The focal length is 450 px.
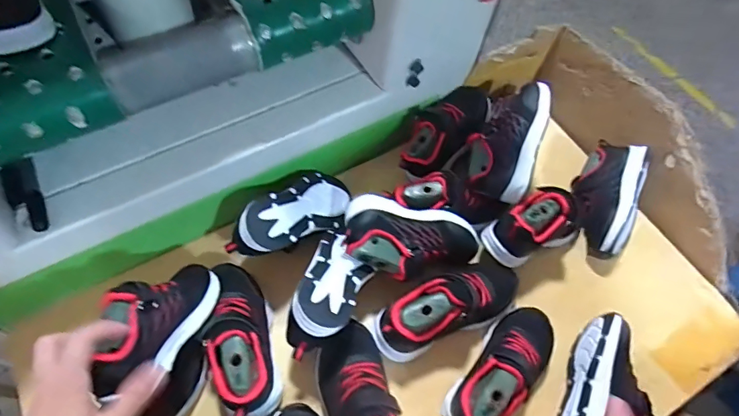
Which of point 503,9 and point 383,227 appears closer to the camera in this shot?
point 383,227

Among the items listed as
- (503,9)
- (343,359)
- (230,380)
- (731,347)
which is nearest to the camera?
(230,380)

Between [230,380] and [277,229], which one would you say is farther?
[277,229]

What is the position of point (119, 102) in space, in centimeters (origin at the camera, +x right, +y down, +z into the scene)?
(-23.1, -9.8, 40.8)

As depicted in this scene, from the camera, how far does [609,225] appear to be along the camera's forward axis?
0.58m

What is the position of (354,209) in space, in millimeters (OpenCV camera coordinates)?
(-19, 2, 539)

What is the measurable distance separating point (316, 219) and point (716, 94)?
2124 millimetres

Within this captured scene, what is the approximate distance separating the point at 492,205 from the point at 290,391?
343 millimetres

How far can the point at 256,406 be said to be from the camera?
1.505ft

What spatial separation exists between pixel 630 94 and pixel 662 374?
0.36 m

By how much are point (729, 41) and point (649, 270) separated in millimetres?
1855

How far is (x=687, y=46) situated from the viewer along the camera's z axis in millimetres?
1977

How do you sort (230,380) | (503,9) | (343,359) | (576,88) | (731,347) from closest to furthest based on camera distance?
(230,380) < (343,359) < (731,347) < (576,88) < (503,9)

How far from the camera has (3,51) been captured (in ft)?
1.27

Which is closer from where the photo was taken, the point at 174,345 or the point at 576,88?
the point at 174,345

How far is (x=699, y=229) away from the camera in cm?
60.1

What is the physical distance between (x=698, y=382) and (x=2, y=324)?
0.83 metres

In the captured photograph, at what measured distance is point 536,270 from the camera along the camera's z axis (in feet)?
1.99

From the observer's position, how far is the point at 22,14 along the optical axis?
0.38 metres

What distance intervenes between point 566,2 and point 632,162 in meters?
1.99

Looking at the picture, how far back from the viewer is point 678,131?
0.59m

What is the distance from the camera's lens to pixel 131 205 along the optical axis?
475 mm

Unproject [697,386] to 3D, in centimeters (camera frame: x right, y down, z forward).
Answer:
(39.6, 21.6, 55.0)
